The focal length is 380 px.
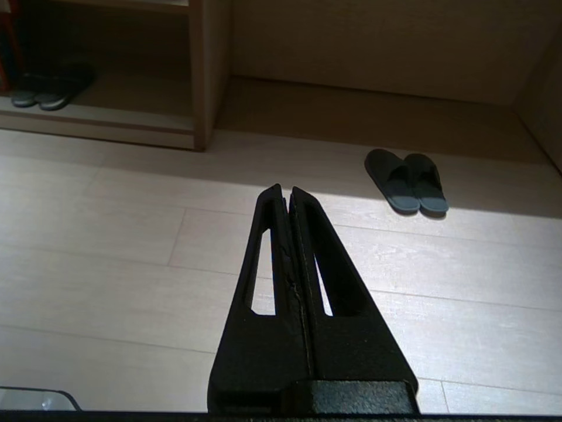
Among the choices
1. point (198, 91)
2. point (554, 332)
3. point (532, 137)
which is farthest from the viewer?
point (532, 137)

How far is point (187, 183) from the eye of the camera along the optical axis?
3.544ft

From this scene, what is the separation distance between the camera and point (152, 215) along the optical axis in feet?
3.220

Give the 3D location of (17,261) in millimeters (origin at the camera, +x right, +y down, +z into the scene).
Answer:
(-613, 116, 836)

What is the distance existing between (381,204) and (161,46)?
3.394ft

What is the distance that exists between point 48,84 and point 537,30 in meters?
1.686

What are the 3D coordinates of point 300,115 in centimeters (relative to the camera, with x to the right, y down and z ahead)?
(6.9, -35.0, 139.2)

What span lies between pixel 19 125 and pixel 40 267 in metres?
0.579

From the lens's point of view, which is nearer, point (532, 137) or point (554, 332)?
point (554, 332)

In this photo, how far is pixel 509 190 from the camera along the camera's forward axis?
3.982 ft

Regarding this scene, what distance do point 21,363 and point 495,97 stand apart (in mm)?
1776

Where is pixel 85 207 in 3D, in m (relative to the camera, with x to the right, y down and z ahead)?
(-0.521, -0.009, 0.974)

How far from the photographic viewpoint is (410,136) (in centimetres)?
137.0

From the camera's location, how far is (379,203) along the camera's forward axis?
111.1cm

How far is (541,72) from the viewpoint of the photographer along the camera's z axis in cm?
142.9

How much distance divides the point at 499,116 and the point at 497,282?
85.4 cm

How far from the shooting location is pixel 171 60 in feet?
4.702

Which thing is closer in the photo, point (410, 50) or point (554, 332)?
point (554, 332)

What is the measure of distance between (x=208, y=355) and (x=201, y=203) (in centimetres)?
43.2

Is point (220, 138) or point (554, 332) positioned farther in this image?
point (220, 138)

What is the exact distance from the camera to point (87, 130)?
1.149 m

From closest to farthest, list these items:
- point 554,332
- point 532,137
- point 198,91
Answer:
1. point 554,332
2. point 198,91
3. point 532,137

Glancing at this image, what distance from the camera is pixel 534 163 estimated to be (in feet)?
4.359
